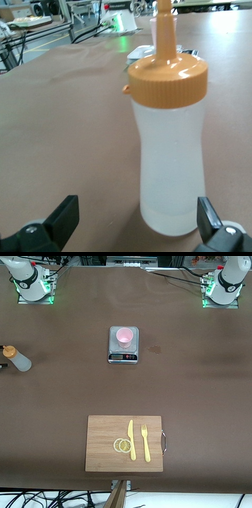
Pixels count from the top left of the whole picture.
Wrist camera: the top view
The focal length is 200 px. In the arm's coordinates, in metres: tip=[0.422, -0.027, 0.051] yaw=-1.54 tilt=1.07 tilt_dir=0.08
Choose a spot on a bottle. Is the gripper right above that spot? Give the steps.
Bottle: pixel (170, 152)
Spot straight below the gripper: (147, 236)
Error right in the image ≈ 0.027 m
Error up in the image ≈ 0.008 m
Image right, in the arm's axes = (cos(yaw), sin(yaw)) = (cos(-1.54), sin(-1.54)) = (0.031, -1.000)
Image up, in the arm's axes = (-sin(yaw), cos(yaw)) = (1.000, 0.031)
Move = error right × image right + error up × image up = 0.027 × (0.031, -1.000) + 0.008 × (1.000, 0.031) = (0.009, -0.027) m
New position = tip + move = (0.422, -0.027) + (0.009, -0.027) = (0.431, -0.054) m
Distance to move = √(0.009² + (-0.027)²) = 0.028 m
Lined up (within 0.02 m)? 0.028 ≥ 0.02, so no
